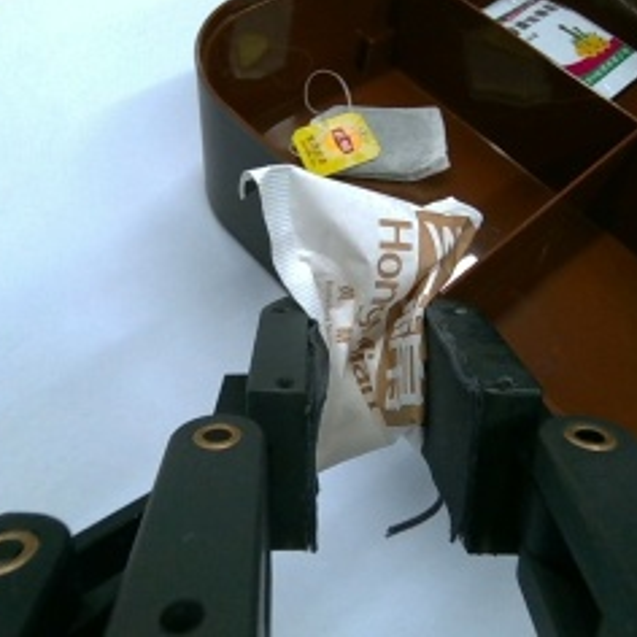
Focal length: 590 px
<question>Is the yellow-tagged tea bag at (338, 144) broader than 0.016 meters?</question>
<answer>Yes.</answer>
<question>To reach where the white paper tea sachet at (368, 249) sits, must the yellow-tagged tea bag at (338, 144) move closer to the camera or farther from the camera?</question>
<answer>closer</answer>
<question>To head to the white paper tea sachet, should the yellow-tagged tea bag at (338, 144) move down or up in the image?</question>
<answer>down</answer>
